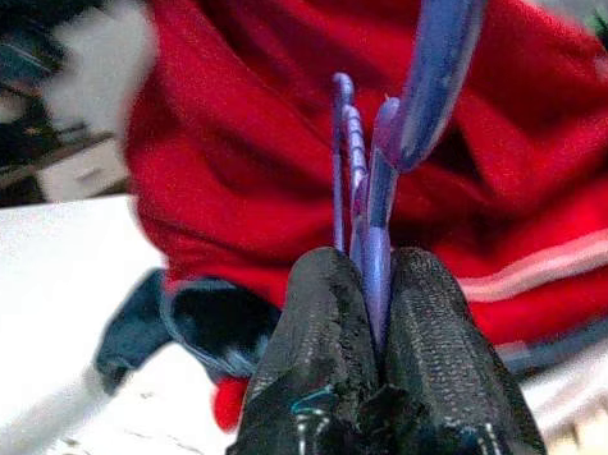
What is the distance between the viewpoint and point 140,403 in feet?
1.02

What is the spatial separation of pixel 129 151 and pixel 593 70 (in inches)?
9.36

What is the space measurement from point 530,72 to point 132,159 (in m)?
0.21

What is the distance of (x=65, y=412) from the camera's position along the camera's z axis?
386 mm

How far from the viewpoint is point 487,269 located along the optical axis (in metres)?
0.24

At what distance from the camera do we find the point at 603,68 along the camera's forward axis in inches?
9.42

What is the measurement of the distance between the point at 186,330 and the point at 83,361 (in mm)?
240

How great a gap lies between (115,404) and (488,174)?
10.09 inches

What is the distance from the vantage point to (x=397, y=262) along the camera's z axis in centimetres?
8.2

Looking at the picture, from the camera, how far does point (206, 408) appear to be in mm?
280

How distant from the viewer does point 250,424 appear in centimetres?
6.0

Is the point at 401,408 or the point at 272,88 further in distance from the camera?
the point at 272,88

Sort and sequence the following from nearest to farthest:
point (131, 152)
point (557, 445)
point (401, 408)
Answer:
point (401, 408)
point (557, 445)
point (131, 152)

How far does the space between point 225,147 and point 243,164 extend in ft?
0.04

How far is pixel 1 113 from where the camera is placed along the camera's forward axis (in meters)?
0.26

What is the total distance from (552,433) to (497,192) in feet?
0.35

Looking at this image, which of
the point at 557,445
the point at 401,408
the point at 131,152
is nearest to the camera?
the point at 401,408

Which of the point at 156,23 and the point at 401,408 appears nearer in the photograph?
the point at 401,408

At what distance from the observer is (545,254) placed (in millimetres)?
223

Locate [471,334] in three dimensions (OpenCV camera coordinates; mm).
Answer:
(22, 14, 66)

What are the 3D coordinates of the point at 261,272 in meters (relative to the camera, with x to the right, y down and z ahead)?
(-0.020, 0.022, 0.252)

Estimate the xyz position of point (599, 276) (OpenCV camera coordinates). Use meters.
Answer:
(0.127, 0.021, 0.214)
